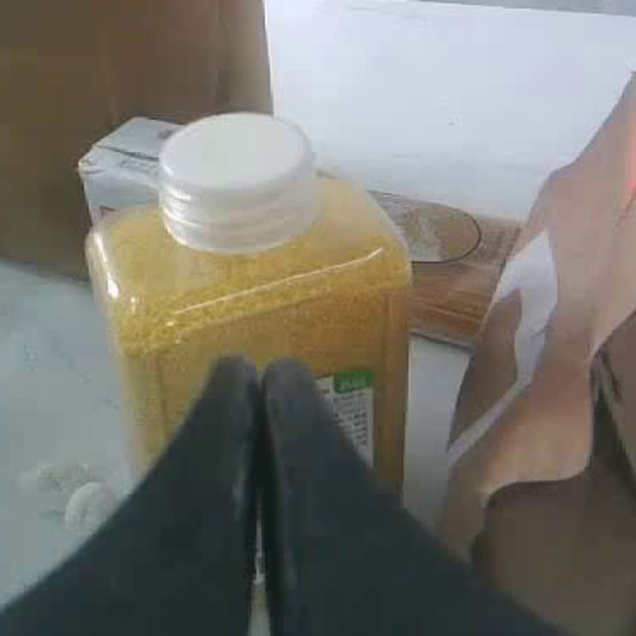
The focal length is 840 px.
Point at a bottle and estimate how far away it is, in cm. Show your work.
Pixel: (265, 260)
Edge pixels: (98, 294), (405, 304)
Size in pixels = sqrt((405 - 98)^2 + (304 - 294)^2) = 307 px
Physical size ≈ 8.2 cm
Distance = focal length * physical size / size in pixels = 840 * 8.2 / 307 = 22.4 cm
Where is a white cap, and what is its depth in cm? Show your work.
Pixel: (240, 173)
Edge pixels: (161, 182), (317, 182)
Size in pixels = 317 - 161 = 156 px
Physical size ≈ 3.9 cm
Distance = focal length * physical size / size in pixels = 840 * 3.9 / 156 = 21.0 cm
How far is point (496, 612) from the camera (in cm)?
6.3
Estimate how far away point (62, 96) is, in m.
0.341
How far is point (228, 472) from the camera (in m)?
0.086
